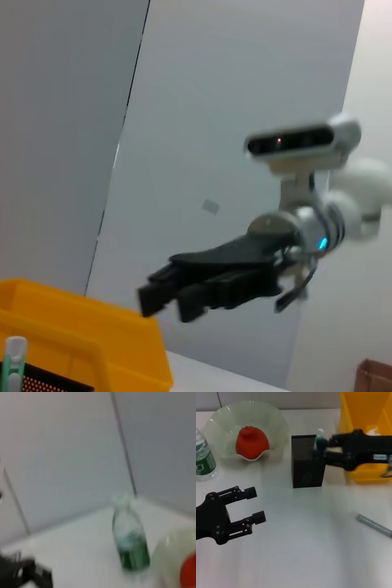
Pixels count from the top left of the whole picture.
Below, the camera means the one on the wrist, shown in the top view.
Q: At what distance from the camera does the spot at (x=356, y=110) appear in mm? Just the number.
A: 2498
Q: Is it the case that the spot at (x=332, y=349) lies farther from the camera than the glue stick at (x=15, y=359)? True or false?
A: true
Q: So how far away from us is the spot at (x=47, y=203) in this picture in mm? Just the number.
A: 768
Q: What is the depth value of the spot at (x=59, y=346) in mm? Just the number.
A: 423
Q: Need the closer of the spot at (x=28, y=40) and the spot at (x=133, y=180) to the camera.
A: spot at (x=28, y=40)
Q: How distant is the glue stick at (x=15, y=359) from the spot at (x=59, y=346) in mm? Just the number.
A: 80
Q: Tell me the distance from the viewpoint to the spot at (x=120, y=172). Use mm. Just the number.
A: 958
